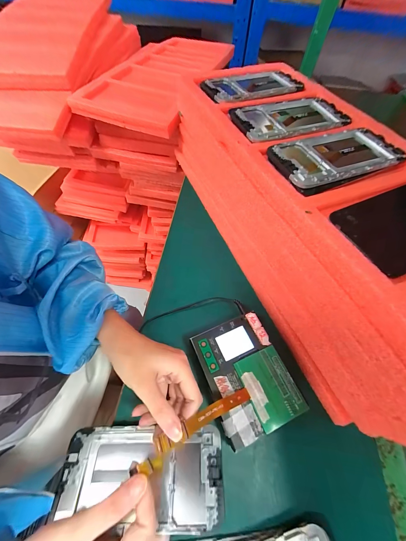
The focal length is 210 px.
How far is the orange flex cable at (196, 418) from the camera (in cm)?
21.1
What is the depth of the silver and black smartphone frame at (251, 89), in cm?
33.2
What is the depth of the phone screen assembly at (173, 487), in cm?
20.4
